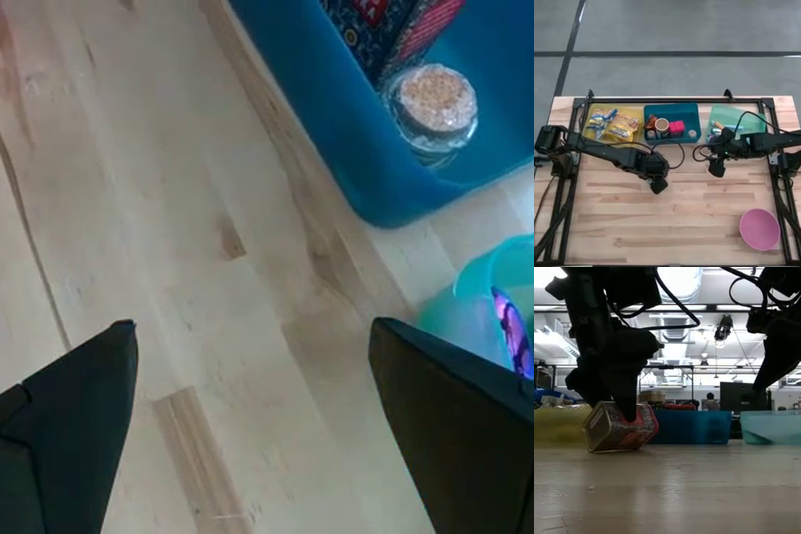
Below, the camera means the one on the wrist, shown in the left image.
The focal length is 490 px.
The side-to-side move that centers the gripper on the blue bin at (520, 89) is 15.0 cm to the right.
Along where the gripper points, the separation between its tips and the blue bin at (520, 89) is 17.8 cm.
